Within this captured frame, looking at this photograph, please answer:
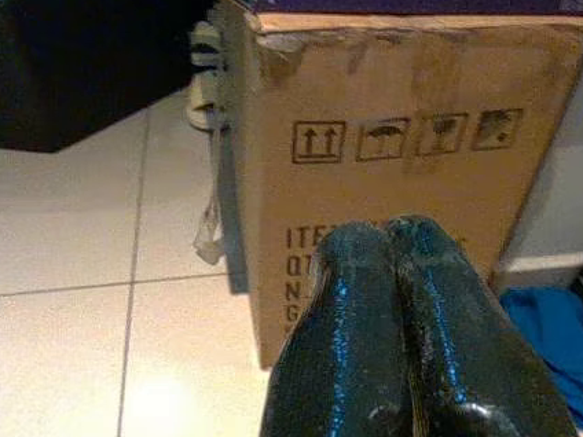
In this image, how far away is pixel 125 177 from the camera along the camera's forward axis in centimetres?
102.6

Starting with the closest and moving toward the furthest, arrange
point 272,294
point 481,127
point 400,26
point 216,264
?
point 400,26 → point 481,127 → point 272,294 → point 216,264

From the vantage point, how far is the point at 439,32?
1.433ft

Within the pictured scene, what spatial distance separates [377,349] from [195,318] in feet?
2.585

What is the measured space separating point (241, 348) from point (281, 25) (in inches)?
19.56

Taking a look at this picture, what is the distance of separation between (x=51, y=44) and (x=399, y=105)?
722 mm

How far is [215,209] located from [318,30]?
57.9 cm

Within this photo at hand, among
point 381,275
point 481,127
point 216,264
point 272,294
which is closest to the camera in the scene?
point 381,275

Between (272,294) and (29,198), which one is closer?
(272,294)

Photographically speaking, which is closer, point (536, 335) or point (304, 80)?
point (304, 80)

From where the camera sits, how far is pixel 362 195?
1.773 feet

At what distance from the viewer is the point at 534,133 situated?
527mm

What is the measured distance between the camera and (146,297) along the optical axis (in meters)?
0.851

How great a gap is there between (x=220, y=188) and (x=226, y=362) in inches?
13.53

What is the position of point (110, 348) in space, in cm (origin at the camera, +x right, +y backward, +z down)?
(-24.8, -79.1, 17.9)

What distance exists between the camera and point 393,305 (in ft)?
0.229

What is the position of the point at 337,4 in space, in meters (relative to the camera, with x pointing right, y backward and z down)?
(0.036, -0.433, -0.169)

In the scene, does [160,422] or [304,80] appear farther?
[160,422]

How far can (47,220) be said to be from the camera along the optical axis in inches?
37.46

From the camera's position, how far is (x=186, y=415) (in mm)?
720

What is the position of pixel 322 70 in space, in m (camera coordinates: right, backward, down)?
(0.025, -0.441, -0.118)

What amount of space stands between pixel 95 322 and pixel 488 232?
0.559m

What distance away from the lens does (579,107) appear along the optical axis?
0.593 m
